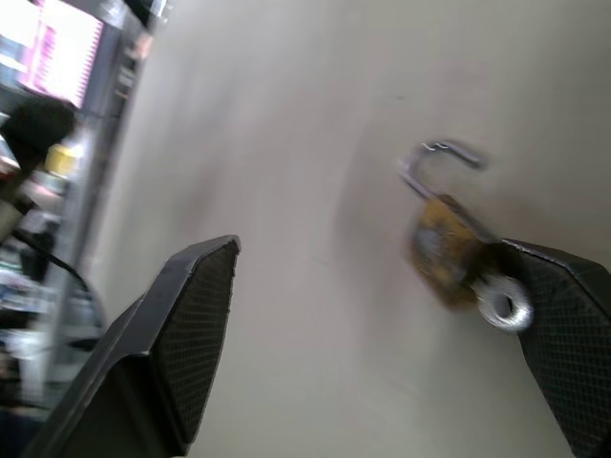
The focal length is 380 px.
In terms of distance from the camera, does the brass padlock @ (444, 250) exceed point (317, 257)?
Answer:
no
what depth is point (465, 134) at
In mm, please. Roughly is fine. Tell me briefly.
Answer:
Point (465, 134) appears at a camera distance of 100 millimetres.
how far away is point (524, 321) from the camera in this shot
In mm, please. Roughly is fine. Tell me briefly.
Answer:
The depth of point (524, 321) is 77 millimetres.
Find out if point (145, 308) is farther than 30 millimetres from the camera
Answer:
yes
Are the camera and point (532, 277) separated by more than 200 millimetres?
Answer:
no
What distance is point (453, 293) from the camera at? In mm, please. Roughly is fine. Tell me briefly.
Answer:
The distance from the camera to point (453, 293) is 86 millimetres.
